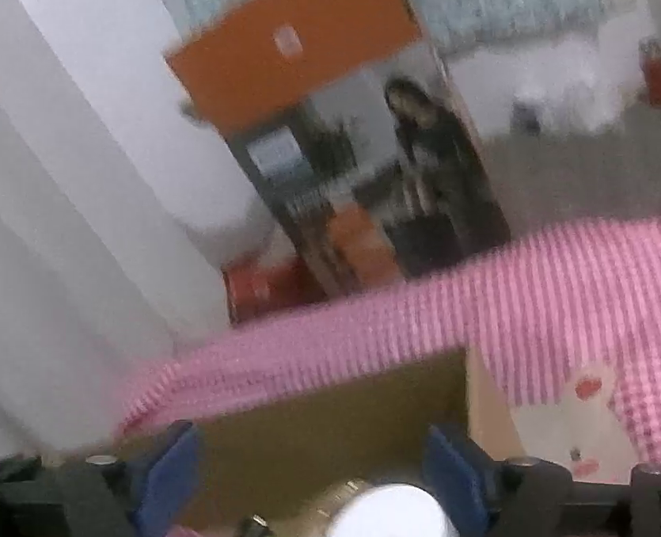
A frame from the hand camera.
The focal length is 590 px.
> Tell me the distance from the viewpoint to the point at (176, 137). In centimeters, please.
154.7
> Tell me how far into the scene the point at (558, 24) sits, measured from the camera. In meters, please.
1.453
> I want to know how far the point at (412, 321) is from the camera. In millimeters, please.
459
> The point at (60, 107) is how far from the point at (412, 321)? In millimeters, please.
1181
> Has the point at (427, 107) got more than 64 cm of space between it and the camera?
Yep
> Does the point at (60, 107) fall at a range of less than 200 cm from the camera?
Yep
